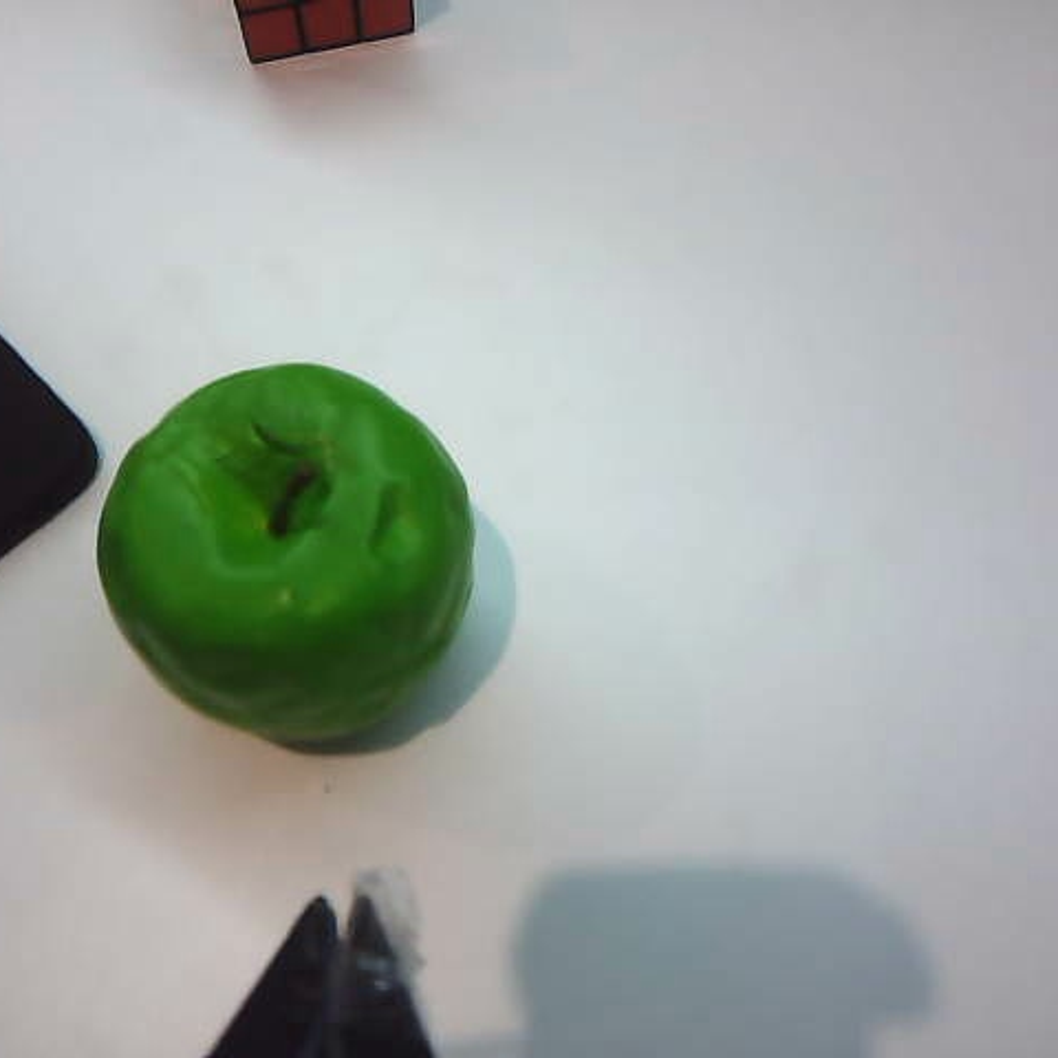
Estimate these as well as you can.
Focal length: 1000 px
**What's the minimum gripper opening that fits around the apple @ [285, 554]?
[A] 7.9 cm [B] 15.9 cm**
A

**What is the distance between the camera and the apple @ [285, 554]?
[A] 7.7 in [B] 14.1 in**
A

